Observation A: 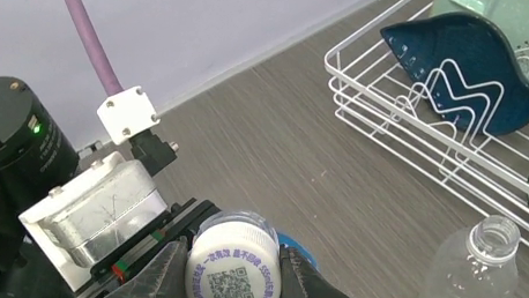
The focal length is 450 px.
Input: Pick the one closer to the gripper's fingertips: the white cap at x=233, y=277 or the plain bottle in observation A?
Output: white cap
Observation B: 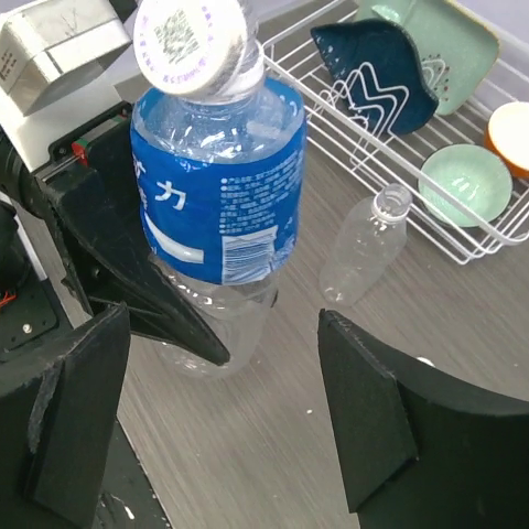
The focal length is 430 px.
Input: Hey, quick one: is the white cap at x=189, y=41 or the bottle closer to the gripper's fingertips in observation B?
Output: bottle
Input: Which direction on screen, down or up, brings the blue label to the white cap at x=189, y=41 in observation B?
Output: up
